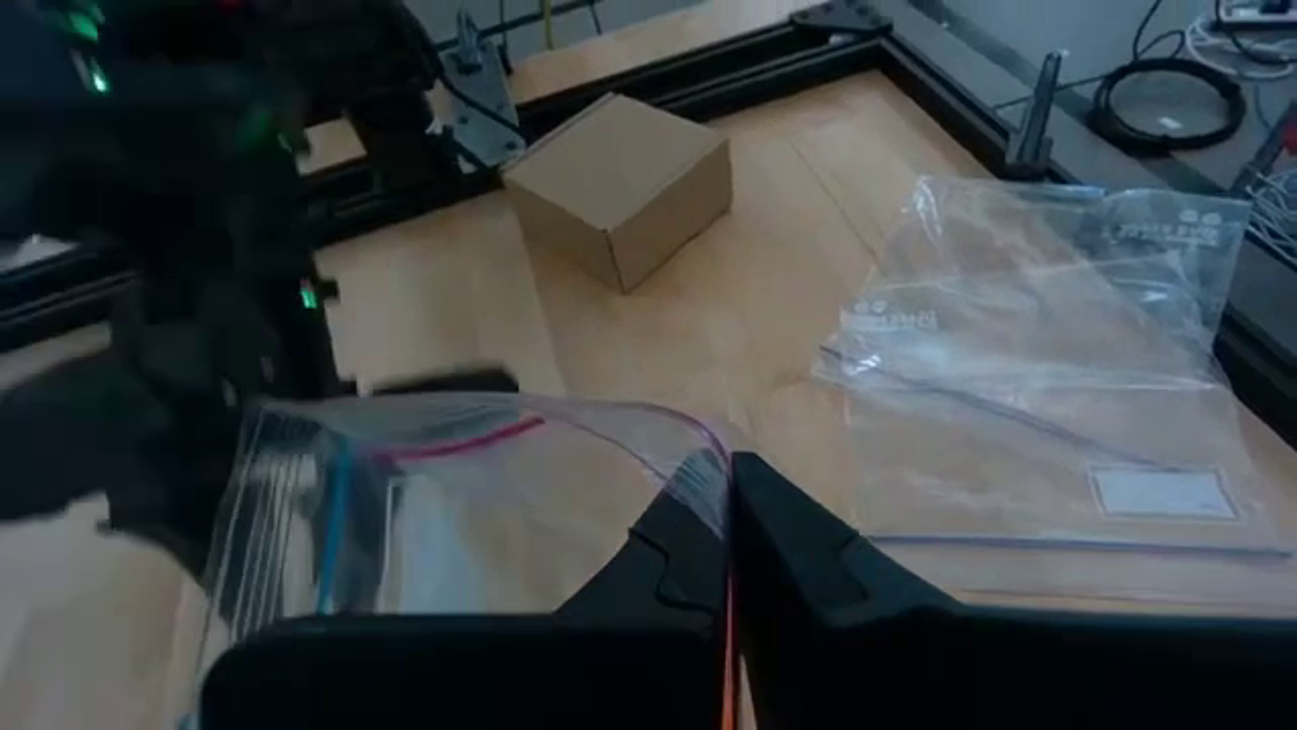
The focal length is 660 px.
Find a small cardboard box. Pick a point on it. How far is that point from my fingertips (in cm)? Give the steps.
Where the fingertips would meet: at (718, 479), depth: about 10.9 cm
Small cardboard box: at (619, 185), depth: about 39.2 cm
Forward = object depth - fingertip depth = 39.2 - 10.9 = 28.3 cm
Right of the fingertips: about -3.2 cm
Down from the fingertips: about -12.7 cm
Distance = sqrt(forward^2 + right^2 + down^2) = sqrt(28.3^2 + (-3.2)^2 + (-12.7)^2) = 31.2 cm
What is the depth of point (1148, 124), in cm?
149.2
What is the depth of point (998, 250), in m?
0.371
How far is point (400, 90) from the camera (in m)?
0.430
